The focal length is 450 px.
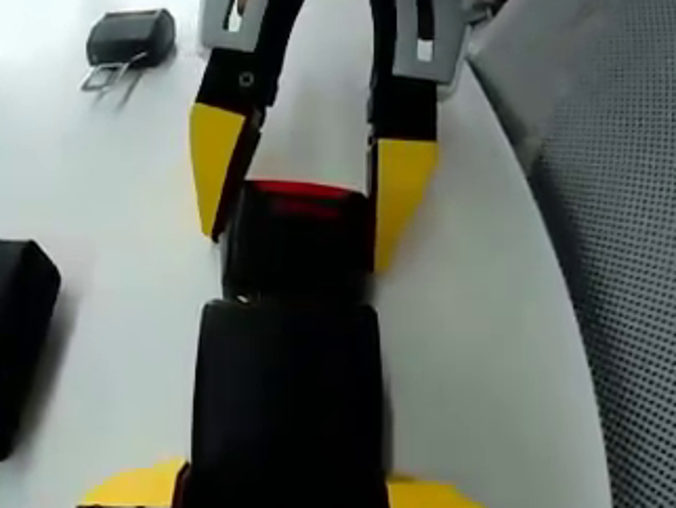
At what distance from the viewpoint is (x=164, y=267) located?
15.5cm

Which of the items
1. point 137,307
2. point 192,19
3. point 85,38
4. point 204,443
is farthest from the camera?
point 192,19

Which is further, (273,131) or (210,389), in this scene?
(273,131)

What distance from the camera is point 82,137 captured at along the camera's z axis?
0.189 m

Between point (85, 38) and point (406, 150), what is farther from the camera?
point (85, 38)

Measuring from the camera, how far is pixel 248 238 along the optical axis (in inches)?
5.58

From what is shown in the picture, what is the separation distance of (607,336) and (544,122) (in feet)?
0.441

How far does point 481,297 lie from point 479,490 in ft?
0.249

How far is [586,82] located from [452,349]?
17.9cm

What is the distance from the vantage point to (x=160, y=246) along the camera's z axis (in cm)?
16.0

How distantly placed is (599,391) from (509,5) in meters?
0.257

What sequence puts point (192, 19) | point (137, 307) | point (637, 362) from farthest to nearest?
point (192, 19) → point (637, 362) → point (137, 307)

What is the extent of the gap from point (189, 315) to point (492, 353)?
111 millimetres

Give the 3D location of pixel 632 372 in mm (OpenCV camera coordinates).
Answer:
(138, 52, 167)

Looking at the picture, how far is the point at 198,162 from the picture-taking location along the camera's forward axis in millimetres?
151

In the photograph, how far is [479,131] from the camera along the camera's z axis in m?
0.243

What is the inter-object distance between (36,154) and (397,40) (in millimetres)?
173

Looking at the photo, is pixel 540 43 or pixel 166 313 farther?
pixel 540 43

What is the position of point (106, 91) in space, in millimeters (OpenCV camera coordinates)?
(-127, -93, 213)

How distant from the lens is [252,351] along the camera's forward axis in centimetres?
10.6

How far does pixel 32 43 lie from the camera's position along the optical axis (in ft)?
0.788

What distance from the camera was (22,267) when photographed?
11.4 cm

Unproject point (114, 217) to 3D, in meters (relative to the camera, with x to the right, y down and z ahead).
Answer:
(-0.090, -0.015, 0.164)
